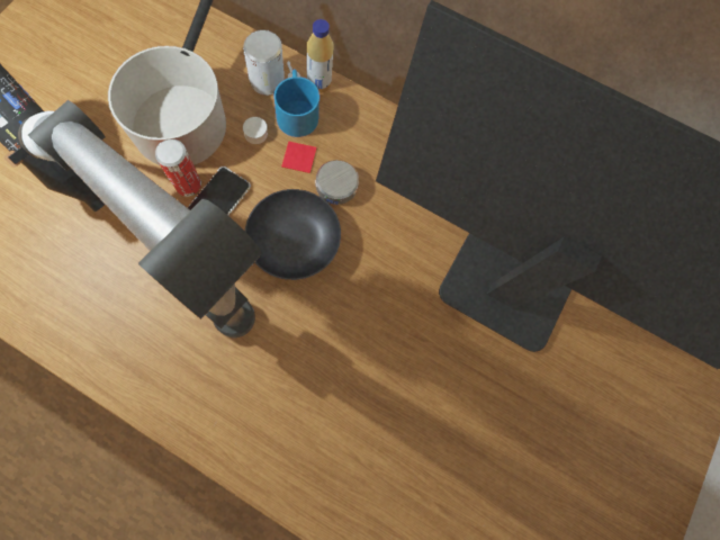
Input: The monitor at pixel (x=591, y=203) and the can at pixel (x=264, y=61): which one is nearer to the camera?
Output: monitor
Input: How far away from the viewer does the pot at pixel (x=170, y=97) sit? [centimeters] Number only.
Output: 98.4
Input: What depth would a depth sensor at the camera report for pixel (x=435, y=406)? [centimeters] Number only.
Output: 87.7
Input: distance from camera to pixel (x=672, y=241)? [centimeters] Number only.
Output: 58.4
